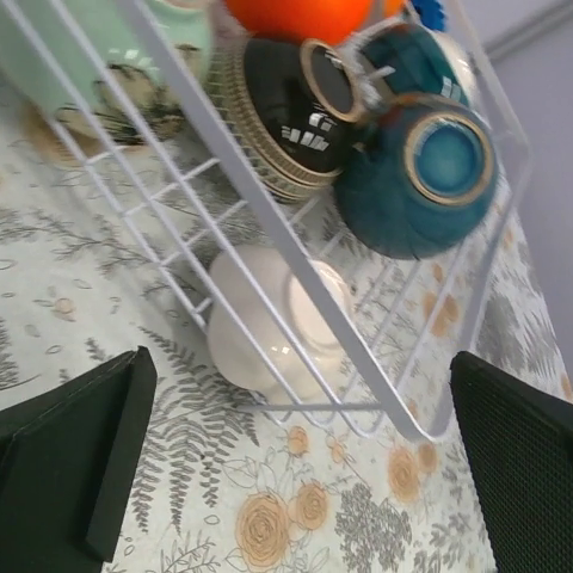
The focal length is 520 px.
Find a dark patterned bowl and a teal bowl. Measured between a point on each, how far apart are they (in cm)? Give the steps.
Dark patterned bowl: at (283, 88), depth ≈ 28.9 cm
Teal bowl: at (420, 173), depth ≈ 33.0 cm
Gap in the image plane ≈ 9.5 cm
Depth gap = 33.0 − 28.9 = 4.1 cm
Straight-line distance = √(gap in the image plane² + depth gap²) = √(9.5² + 4.1²) = 10.3 cm
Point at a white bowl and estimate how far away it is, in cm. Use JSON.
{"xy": [238, 361], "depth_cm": 25.7}
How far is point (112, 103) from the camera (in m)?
0.233
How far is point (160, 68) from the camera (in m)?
0.171
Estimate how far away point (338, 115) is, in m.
0.302
